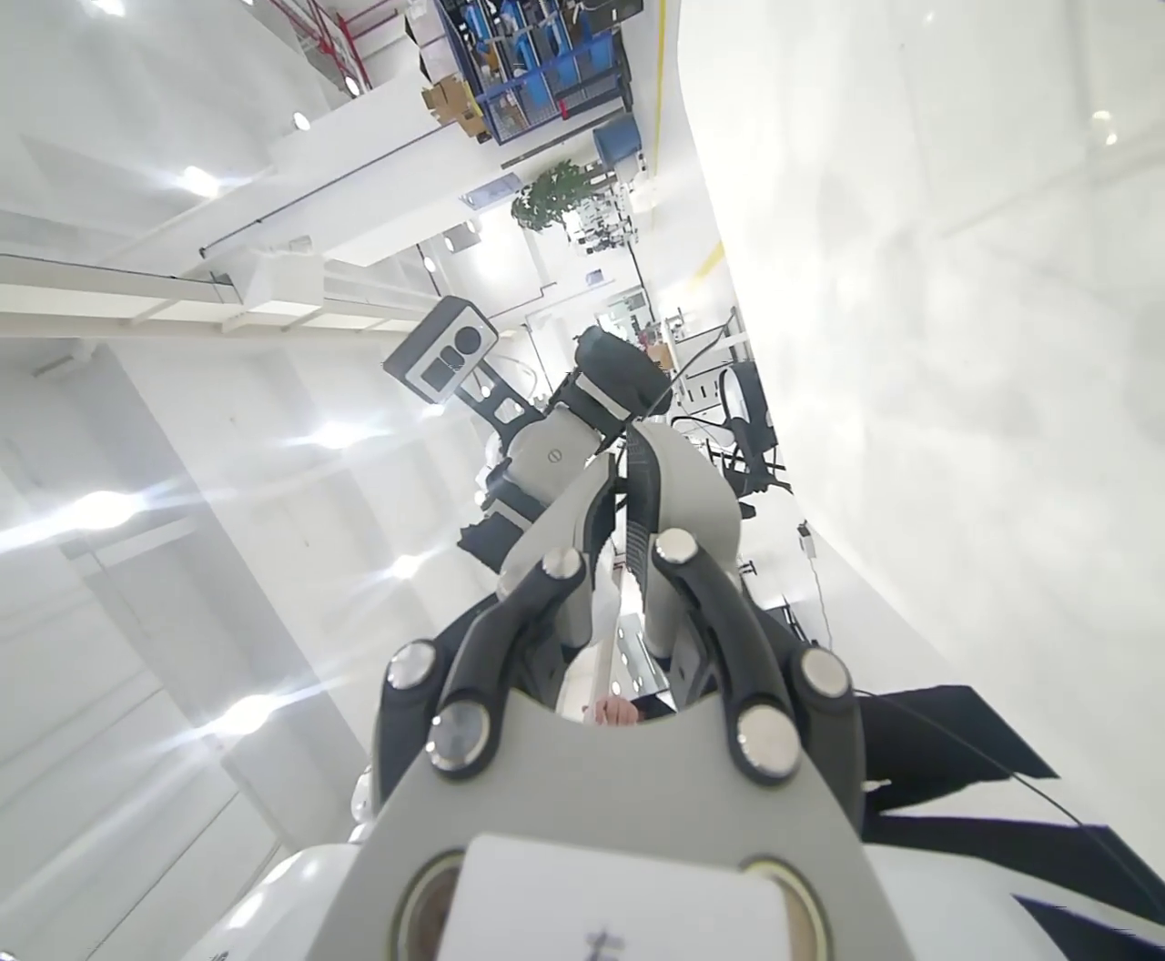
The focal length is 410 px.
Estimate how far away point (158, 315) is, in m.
3.650
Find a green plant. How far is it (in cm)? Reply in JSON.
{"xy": [560, 188], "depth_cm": 515.5}
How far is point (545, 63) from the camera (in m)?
3.877
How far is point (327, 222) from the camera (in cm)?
422.1
